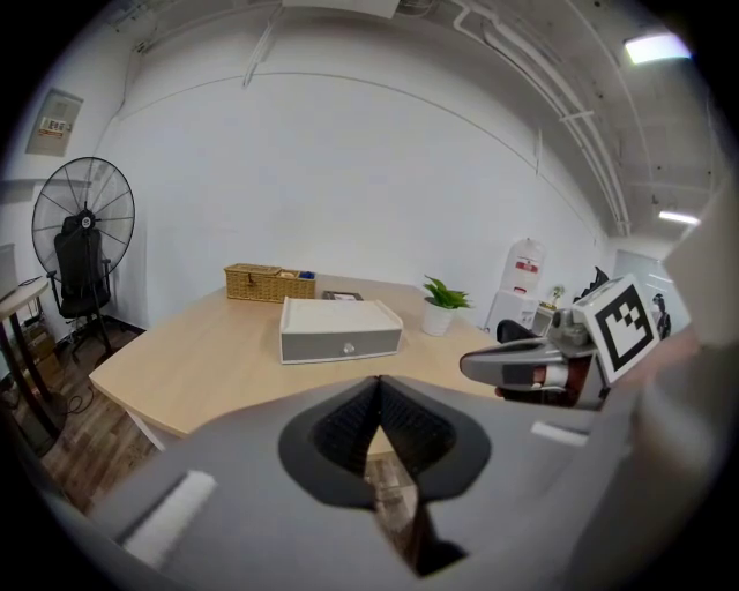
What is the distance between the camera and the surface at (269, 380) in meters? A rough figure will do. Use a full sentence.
From the viewpoint of this photo, the surface at (269, 380) is 0.24 m away.

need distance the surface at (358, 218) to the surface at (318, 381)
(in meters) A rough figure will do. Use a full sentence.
The surface at (358, 218) and the surface at (318, 381) sit about 0.96 m from each other.

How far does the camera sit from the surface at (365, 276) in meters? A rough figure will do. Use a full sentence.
Looking through the camera, the surface at (365, 276) is about 1.13 m away.

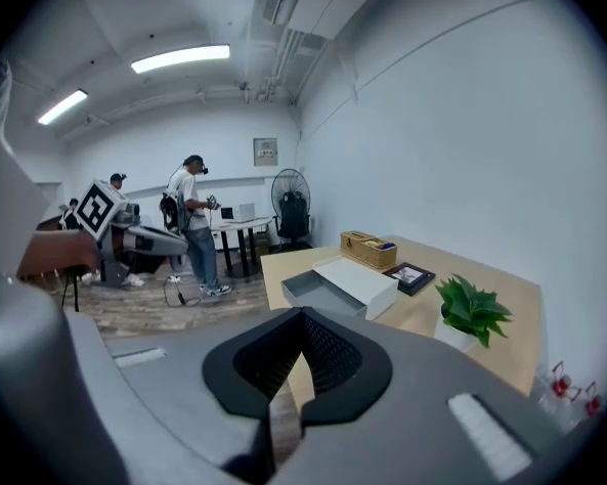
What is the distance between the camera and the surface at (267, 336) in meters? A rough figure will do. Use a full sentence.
From the viewpoint of this photo, the surface at (267, 336) is 0.07 m away.

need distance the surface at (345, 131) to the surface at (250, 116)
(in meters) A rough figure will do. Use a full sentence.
The surface at (345, 131) and the surface at (250, 116) sit about 2.07 m from each other.

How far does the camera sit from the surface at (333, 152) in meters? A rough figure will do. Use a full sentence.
Looking through the camera, the surface at (333, 152) is about 1.74 m away.

